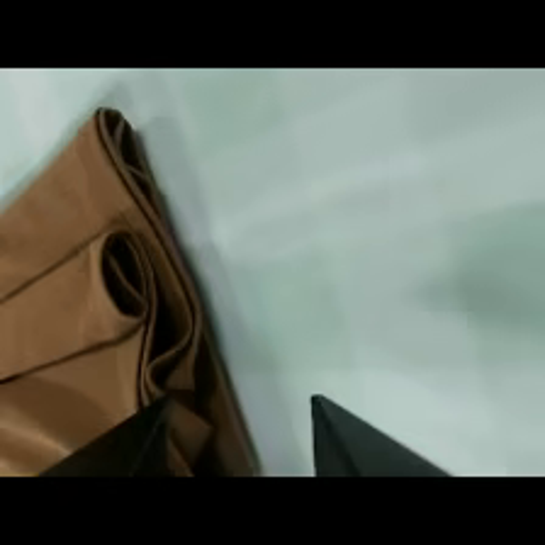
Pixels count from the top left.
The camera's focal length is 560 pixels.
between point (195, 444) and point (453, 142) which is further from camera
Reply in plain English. That's point (195, 444).
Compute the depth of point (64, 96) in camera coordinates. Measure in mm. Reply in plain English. About 253 millimeters.
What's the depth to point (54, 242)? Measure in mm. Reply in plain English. Looks like 268 millimeters.
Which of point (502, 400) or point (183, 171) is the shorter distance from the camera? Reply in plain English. Point (502, 400) is nearer.
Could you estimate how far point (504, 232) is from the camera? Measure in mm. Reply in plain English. About 144 millimeters.
